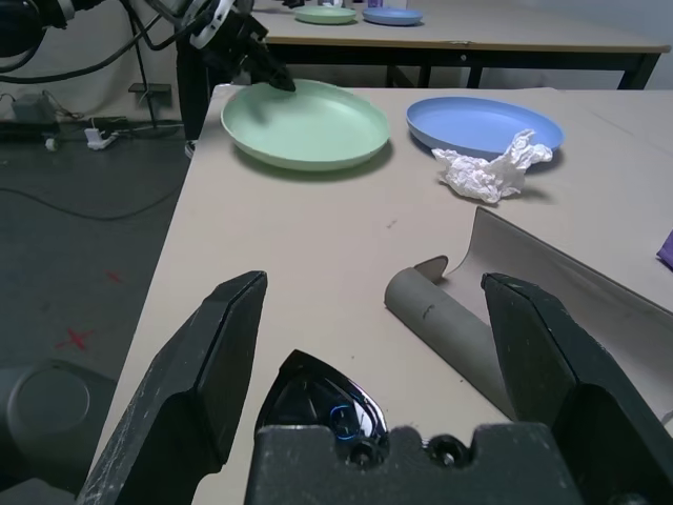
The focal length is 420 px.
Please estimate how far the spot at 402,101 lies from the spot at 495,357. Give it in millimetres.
Approximately 502 millimetres.
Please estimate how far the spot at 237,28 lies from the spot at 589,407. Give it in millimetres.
Approximately 486 millimetres.
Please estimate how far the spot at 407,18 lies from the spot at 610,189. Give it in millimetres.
Approximately 966 millimetres.
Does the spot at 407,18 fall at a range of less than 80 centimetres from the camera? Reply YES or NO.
NO.
